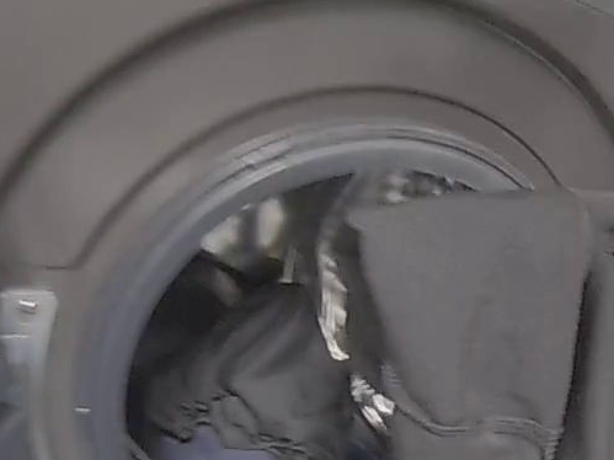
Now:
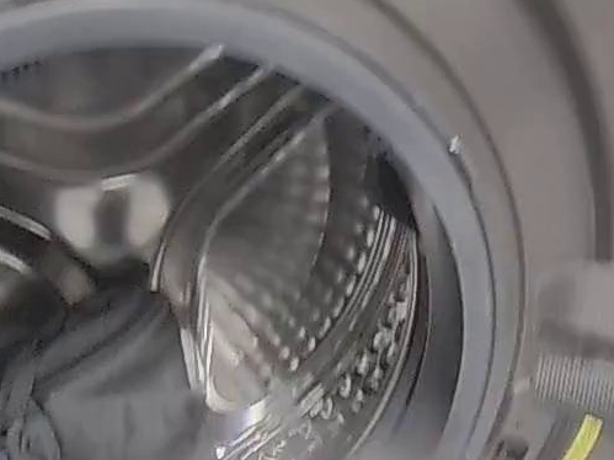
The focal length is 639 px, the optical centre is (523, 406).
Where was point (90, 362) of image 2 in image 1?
[256, 347]
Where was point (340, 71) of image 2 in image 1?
[453, 163]
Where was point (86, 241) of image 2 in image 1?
[231, 254]
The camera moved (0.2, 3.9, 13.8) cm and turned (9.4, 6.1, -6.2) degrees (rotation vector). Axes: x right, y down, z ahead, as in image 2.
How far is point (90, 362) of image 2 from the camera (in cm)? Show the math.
Match in image 1: (256, 347)
Lens distortion: too large to triangulate
Depth ≈ 37.7 cm
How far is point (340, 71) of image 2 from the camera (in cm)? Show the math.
Match in image 1: (453, 163)
Lens distortion: too large to triangulate
Depth ≈ 20.7 cm
